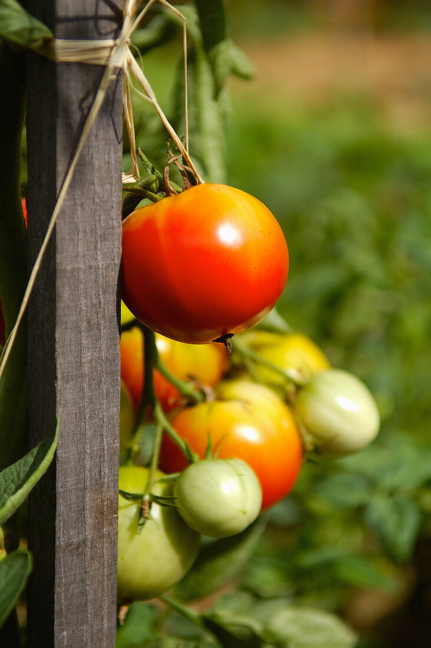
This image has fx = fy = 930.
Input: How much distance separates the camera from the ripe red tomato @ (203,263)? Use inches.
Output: 14.7
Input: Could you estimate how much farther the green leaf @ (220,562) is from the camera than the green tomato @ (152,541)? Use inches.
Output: 3.3
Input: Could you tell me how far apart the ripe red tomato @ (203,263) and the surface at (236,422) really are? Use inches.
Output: 4.4
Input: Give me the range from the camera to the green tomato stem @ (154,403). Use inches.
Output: 17.3
